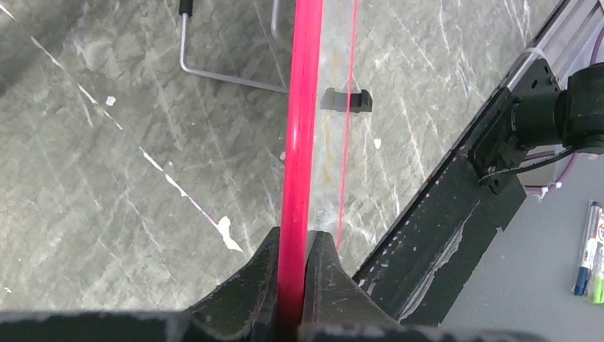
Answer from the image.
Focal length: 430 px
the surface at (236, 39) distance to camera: 36.6 cm
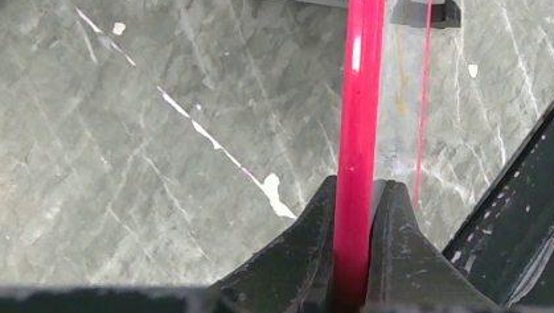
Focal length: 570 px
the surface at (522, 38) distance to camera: 42.4 cm
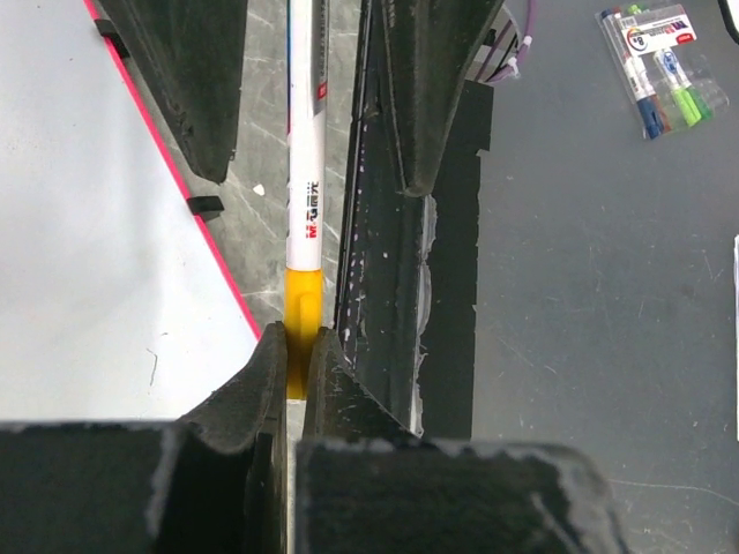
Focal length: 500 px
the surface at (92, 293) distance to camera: 28.9 cm
